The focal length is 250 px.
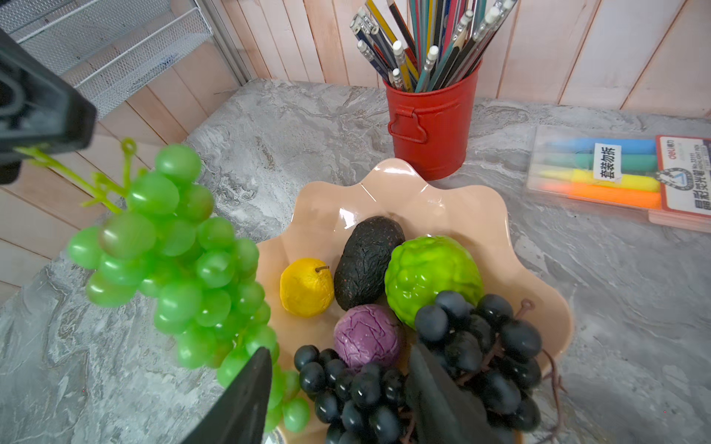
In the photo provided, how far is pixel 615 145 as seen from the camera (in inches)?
9.94

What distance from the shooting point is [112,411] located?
10.74 inches

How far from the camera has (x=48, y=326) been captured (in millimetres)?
377

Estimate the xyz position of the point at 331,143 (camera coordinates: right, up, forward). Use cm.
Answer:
(-1.0, 11.7, 41.8)

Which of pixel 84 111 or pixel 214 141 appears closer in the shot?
pixel 84 111

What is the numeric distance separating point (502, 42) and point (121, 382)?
63.0 cm

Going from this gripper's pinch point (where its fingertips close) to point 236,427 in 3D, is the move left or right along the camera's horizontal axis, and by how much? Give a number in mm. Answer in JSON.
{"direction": "left", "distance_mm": 23}

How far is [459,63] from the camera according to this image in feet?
0.656

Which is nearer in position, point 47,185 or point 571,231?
point 571,231

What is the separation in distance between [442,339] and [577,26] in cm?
38.6

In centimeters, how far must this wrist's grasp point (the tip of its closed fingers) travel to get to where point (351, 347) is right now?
10.1

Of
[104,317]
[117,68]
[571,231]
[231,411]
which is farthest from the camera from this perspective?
[117,68]

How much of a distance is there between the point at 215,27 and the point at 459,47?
0.645 m

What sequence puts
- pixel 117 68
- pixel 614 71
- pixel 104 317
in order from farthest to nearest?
pixel 117 68, pixel 104 317, pixel 614 71

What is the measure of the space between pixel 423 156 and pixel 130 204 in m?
0.270

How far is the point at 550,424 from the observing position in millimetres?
175

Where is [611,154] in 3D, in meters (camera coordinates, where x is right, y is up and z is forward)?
(0.275, 0.059, 0.248)

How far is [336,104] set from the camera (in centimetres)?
47.8

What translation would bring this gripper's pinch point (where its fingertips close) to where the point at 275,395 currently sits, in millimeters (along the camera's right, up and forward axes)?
(-39, -58, 67)

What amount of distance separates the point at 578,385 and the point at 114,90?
701 mm

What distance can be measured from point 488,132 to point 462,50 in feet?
0.587

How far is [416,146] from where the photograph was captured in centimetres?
28.3

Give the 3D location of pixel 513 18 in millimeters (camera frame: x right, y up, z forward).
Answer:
(226, 239, 317)

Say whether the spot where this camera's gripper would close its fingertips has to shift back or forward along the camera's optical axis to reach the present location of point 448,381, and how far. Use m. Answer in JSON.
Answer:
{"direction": "back", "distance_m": 0.020}

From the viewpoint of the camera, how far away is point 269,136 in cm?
48.7

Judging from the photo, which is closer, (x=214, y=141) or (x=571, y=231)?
(x=571, y=231)

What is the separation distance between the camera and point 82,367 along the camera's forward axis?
1.040 feet
